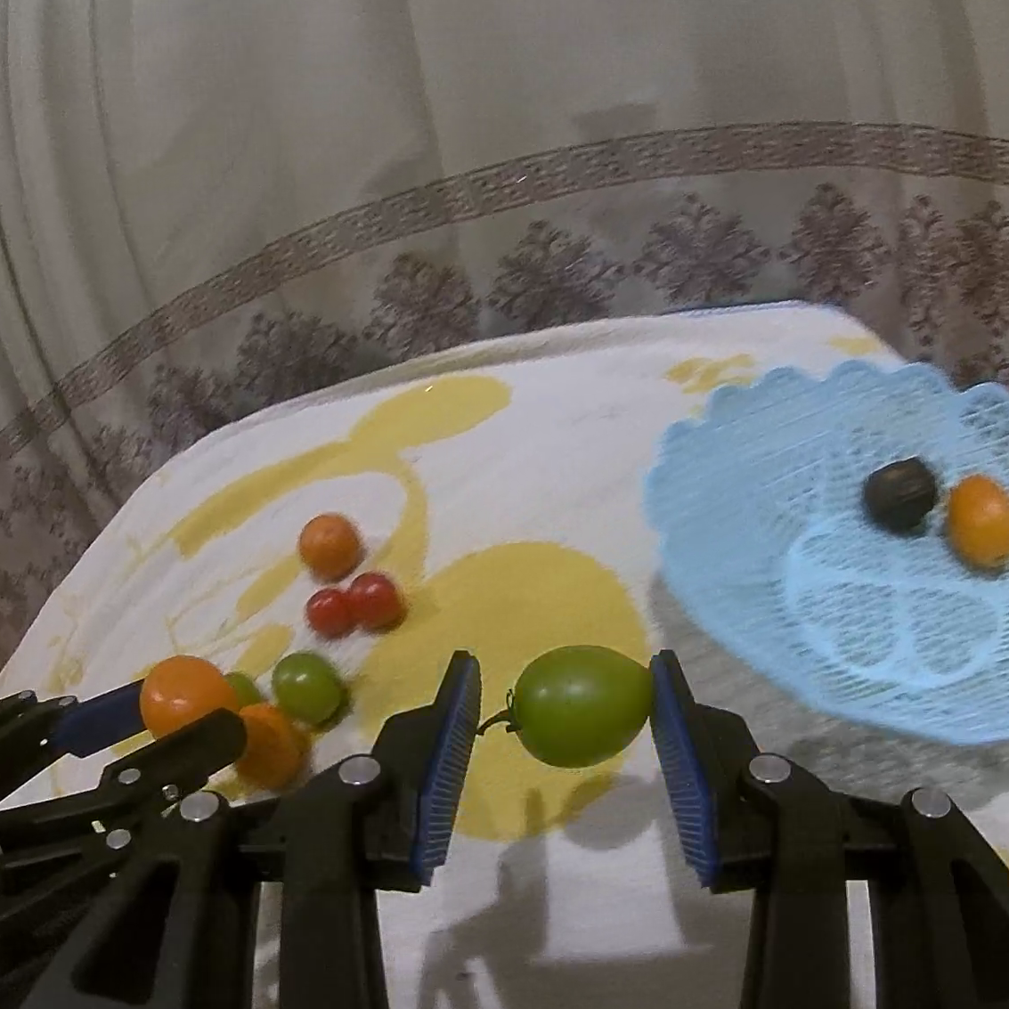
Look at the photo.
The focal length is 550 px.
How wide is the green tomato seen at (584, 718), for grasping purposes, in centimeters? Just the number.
2.9
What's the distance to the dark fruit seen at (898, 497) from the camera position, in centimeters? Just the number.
21.4
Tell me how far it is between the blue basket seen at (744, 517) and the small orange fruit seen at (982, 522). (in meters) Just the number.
0.111
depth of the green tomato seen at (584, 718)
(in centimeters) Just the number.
10.9
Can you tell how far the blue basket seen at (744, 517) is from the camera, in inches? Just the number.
9.2
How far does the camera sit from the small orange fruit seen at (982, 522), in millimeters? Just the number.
182
